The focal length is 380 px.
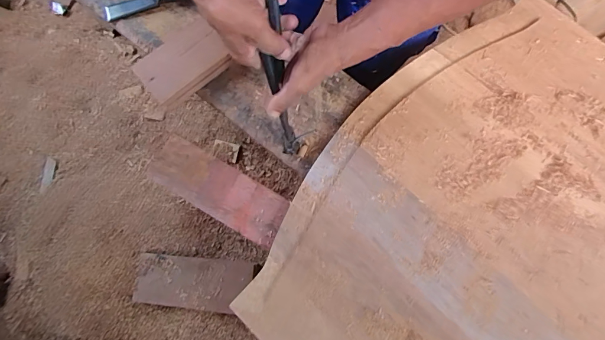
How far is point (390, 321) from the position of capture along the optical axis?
1.640 feet

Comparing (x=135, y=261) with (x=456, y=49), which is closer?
(x=456, y=49)

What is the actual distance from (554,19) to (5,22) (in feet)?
4.570

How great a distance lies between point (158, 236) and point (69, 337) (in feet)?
0.680

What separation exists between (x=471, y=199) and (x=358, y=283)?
20.0 centimetres

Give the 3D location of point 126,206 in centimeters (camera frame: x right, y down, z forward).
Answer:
(-32.9, 6.8, 70.4)

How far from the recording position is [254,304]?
51.8 centimetres

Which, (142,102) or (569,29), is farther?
(142,102)

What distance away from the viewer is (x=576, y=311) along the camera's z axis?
49.5 centimetres

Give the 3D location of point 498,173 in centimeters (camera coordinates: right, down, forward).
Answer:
(28.3, 0.6, 54.4)

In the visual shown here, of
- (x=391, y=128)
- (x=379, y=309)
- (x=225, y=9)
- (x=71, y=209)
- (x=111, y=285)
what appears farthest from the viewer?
(x=71, y=209)

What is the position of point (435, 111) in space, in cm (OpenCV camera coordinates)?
(20.3, -8.9, 57.5)

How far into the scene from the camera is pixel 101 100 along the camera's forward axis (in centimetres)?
82.6

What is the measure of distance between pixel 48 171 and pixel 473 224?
2.638ft

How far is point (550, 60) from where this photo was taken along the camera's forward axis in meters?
0.592

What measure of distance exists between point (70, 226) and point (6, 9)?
911mm

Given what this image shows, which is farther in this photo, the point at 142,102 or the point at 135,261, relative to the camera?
the point at 142,102

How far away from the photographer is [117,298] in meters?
0.650

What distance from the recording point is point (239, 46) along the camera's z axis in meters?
0.423

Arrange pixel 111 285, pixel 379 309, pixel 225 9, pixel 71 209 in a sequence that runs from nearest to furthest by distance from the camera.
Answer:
pixel 225 9
pixel 379 309
pixel 111 285
pixel 71 209

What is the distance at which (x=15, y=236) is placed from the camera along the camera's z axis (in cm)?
73.8

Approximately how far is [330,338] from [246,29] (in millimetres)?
397

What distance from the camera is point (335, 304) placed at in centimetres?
50.3
